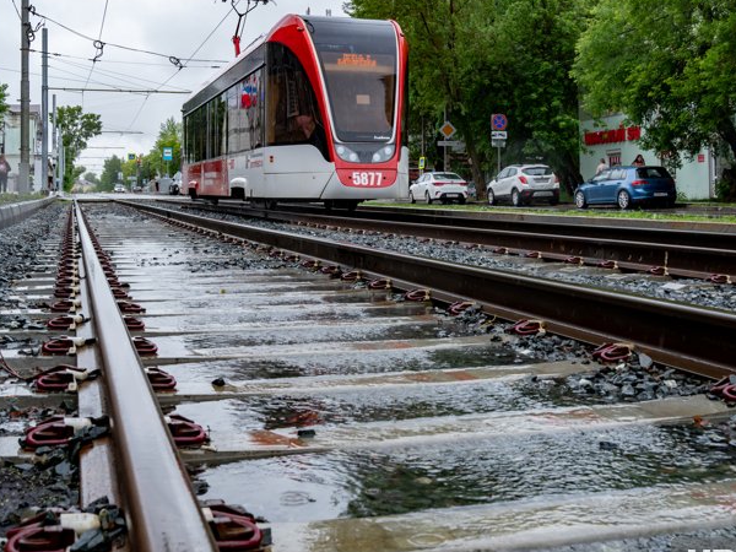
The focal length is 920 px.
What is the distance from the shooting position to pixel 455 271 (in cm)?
670

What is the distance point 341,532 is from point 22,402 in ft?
5.85

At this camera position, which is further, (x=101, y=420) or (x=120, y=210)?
(x=120, y=210)

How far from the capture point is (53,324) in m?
5.33

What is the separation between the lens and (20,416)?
335cm

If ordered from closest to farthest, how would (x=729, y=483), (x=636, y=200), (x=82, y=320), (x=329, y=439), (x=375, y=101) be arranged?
(x=729, y=483) < (x=329, y=439) < (x=82, y=320) < (x=375, y=101) < (x=636, y=200)

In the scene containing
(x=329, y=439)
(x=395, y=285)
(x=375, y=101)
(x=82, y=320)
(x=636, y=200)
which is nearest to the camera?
(x=329, y=439)

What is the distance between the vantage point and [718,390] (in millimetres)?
3634

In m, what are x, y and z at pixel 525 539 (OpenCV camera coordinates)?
(0.36, 0.61, 2.14)

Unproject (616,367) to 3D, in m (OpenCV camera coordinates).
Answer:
(1.14, 0.42, 4.22)

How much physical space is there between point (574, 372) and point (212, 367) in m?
1.67

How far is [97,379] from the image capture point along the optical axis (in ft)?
11.9

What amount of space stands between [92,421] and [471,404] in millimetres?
1437

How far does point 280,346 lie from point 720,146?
32709 millimetres

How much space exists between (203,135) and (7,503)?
76.3 feet

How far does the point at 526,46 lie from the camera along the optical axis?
42.6 meters

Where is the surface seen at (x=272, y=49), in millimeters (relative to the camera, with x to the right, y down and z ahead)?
(-1766, -4204, 17152)

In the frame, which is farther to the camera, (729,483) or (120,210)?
(120,210)

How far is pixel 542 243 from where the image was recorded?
11.3 m

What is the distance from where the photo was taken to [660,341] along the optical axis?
442 centimetres

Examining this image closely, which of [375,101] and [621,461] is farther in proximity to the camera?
[375,101]

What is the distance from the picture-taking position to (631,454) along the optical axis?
9.49ft

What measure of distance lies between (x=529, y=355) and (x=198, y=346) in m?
1.74
